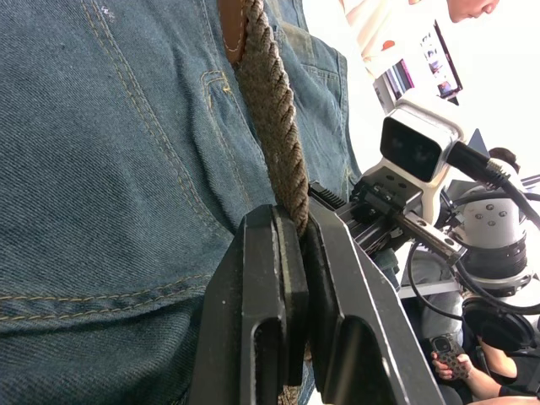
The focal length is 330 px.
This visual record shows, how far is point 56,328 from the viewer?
0.100 meters

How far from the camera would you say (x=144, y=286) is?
0.428 ft

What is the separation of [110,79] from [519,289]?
372 mm

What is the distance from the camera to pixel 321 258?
0.067 metres

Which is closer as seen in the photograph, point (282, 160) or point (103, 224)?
point (282, 160)

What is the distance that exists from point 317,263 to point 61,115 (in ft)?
0.402

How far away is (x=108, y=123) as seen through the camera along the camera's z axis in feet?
0.493

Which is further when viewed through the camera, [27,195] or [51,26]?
[51,26]

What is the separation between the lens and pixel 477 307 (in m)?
0.327

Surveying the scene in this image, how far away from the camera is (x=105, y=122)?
0.491 ft

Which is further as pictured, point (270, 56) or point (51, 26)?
point (51, 26)

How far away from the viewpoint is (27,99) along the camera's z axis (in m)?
0.122

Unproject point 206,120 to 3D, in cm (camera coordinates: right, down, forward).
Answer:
(-3.7, -4.9, 20.2)

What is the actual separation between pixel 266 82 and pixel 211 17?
0.201 meters

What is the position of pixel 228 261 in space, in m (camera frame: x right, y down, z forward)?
(-0.008, 0.012, 0.068)

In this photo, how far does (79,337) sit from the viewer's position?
0.104m

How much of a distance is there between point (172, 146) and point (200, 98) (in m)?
0.043

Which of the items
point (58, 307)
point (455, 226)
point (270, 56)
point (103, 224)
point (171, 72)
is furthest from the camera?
point (455, 226)

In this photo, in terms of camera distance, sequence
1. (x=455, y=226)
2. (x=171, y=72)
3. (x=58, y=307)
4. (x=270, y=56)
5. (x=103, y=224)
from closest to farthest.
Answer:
(x=270, y=56) → (x=58, y=307) → (x=103, y=224) → (x=171, y=72) → (x=455, y=226)

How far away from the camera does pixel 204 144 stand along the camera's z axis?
0.640 ft

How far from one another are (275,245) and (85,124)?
0.373 feet

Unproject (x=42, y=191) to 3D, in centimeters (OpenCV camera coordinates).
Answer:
(-7.8, -0.4, 11.4)

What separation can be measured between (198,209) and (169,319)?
6.2cm
